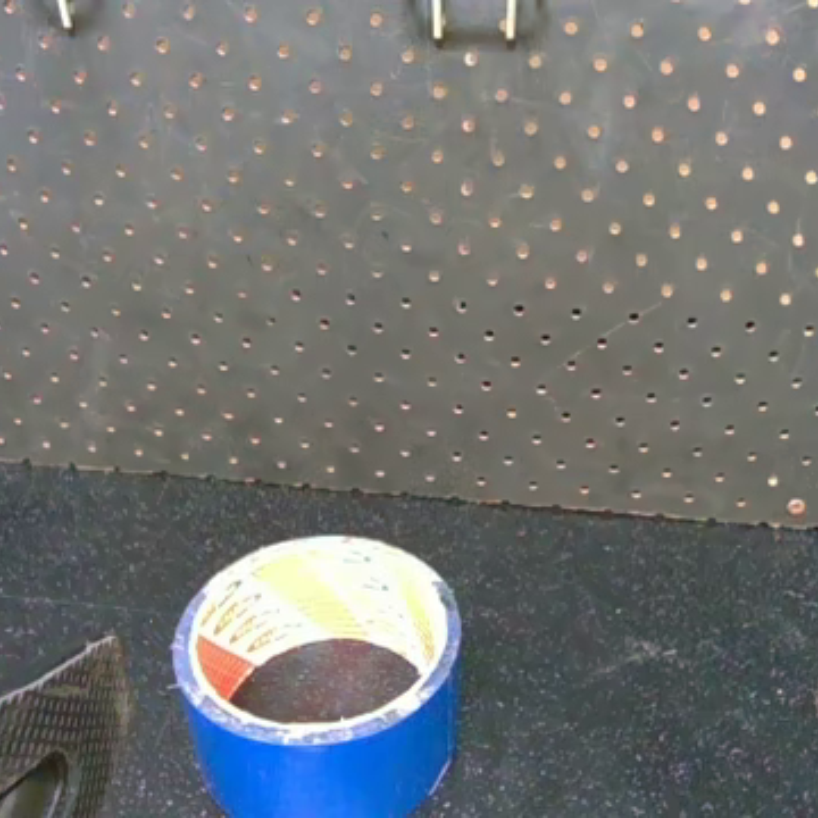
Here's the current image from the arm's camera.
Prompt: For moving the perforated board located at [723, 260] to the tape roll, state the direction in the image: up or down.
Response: Down.

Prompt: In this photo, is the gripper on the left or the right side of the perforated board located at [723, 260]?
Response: Left.

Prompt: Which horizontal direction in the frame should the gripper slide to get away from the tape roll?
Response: Right.

